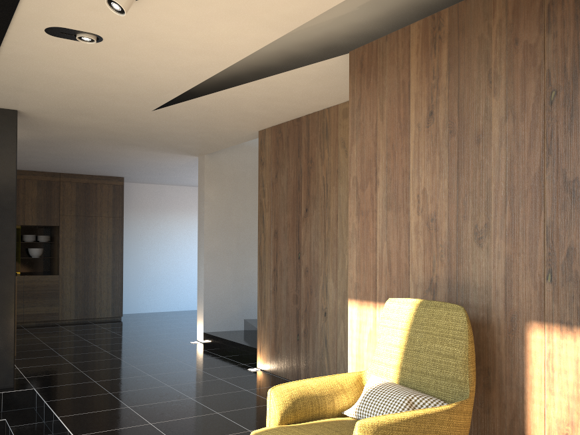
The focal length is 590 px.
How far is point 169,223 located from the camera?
12638mm

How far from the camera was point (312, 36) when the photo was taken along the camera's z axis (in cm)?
465

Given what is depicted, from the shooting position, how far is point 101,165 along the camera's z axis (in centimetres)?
975

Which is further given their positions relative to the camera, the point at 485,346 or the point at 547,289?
the point at 485,346

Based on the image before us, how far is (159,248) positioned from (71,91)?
7.63 m

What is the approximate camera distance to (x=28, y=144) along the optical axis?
7.78 m

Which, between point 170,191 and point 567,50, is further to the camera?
point 170,191

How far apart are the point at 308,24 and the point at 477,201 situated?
82.0 inches

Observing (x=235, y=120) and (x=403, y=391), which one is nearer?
(x=403, y=391)

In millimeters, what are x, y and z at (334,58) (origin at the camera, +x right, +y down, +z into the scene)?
(316, -1112, 4179)

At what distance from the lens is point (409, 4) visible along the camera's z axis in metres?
4.02

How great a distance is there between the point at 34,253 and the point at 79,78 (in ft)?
23.1

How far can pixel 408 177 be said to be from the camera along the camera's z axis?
3486 millimetres

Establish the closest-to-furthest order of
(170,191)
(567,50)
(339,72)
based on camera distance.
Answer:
(567,50), (339,72), (170,191)

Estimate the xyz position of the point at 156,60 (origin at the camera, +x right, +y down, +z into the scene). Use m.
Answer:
(-0.95, -1.11, 4.27)

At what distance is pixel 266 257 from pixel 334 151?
161 centimetres

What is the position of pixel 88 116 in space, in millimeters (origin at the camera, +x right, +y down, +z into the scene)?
(-2051, -1025, 6095)

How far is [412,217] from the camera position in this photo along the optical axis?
11.3ft

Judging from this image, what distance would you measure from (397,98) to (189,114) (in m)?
2.88

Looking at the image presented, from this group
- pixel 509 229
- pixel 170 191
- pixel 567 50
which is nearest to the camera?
pixel 567 50

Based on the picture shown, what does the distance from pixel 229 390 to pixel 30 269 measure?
22.9 ft

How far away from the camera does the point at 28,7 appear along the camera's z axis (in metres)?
3.35

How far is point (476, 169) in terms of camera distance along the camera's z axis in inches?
120
